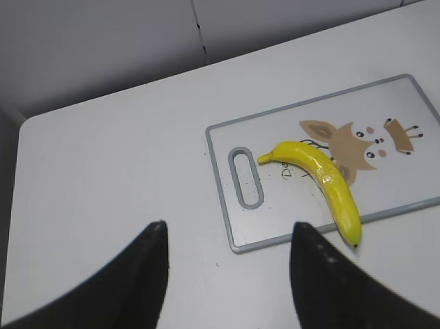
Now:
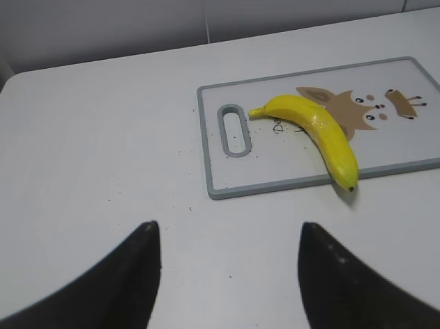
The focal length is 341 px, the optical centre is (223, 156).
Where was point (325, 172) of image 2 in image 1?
[332, 222]
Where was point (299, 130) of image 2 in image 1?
[305, 174]
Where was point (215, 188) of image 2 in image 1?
[236, 244]
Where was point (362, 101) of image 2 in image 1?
[362, 135]
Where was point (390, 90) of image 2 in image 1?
[389, 120]
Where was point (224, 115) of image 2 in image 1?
[234, 158]
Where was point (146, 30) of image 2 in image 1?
[144, 61]
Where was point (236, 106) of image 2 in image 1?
[244, 149]
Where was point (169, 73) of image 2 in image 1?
[174, 109]
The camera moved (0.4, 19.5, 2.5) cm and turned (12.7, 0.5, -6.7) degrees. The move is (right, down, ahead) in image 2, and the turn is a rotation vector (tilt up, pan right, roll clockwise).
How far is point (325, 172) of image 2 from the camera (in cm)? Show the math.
In image 1: (332, 222)
Lens distortion: small
Corrected for the turn = (332, 222) rotated by (-12.7, -0.5, 6.7) degrees = (323, 318)
Disparity in y = 318 - 172 = 146 px
Pixels from centre = 318 - 156 = 162 px
Depth = (focal length · move down - pixels from centre · move ahead) / disparity = (341 · 19.5 - 162 · 2.5) / 146 = (6649.5 - 405) / 146 = 6244.5 / 146 = 42.8 cm
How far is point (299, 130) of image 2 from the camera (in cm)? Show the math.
In image 1: (305, 174)
Lens distortion: small
Corrected for the turn = (305, 174) rotated by (-12.7, -0.5, 6.7) degrees = (298, 262)
Disparity in y = 262 - 130 = 132 px
Pixels from centre = 262 - 156 = 106 px
Depth = (focal length · move down - pixels from centre · move ahead) / disparity = (341 · 19.5 - 106 · 2.5) / 132 = (6649.5 - 265) / 132 = 6384.5 / 132 = 48.4 cm
